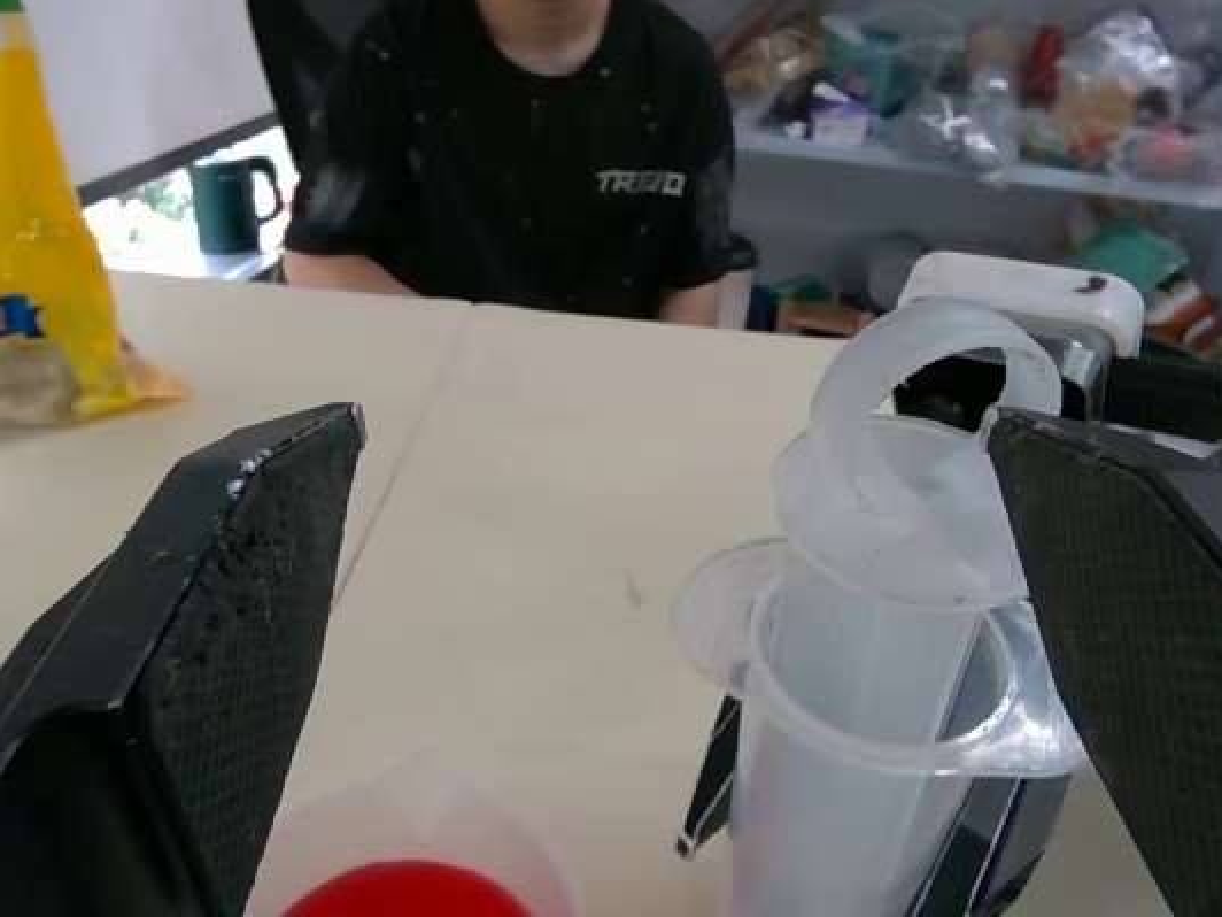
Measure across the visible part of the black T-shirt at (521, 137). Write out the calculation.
Actual span ~ 43.0 cm
Endpoints: (322, 117), (731, 158)
Span in the image = sqrt((731 - 322)**2 + (158 - 117)**2) = 411 px
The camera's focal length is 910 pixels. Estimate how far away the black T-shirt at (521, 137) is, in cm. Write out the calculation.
Distance = focal length * actual span / span in the image = 910 * 43.0 / 411 = 95.2 cm
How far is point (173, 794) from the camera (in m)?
0.061
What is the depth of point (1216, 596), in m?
0.066
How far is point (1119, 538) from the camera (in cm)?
7.8
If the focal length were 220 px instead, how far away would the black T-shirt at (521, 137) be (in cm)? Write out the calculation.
Distance = focal length * actual span / span in the image = 220 * 43.0 / 411 = 23.0 cm
